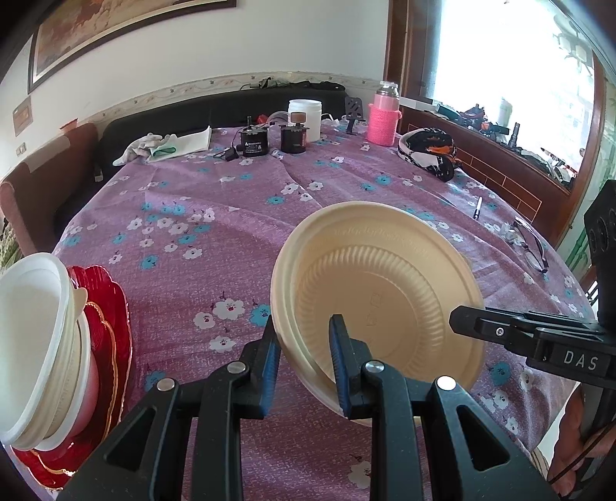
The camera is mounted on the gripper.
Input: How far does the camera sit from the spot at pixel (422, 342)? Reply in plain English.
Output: Measured from the camera, the spot at pixel (422, 342) is 15.3 cm away.
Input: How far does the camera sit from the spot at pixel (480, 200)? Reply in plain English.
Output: Measured from the camera, the spot at pixel (480, 200) is 37.8 cm away.
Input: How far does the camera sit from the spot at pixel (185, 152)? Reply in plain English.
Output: Measured from the camera, the spot at pixel (185, 152) is 50.6 cm away.
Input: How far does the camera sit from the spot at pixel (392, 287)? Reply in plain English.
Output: Measured from the camera, the spot at pixel (392, 287) is 17.5 cm away.
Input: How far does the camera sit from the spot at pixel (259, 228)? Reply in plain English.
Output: Measured from the camera, the spot at pixel (259, 228) is 26.1 cm away.
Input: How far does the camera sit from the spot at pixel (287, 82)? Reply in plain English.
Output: Measured from the camera, the spot at pixel (287, 82) is 137.6 cm away.
